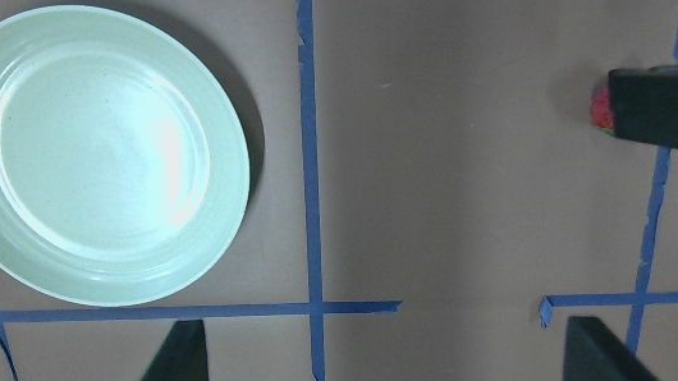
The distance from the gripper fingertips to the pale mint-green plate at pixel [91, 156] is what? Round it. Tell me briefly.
Something like 30 centimeters.

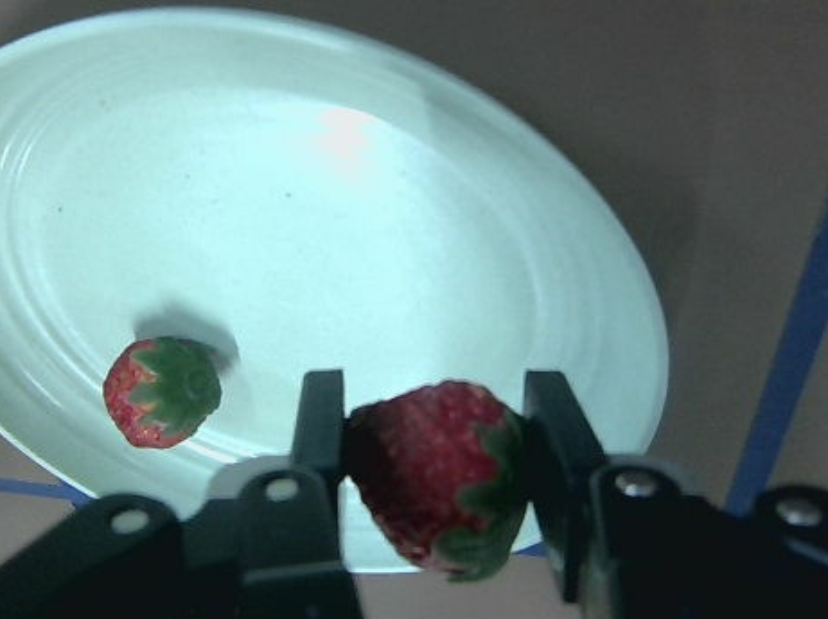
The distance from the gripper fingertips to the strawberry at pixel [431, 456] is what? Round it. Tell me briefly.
Something like 3 centimeters.

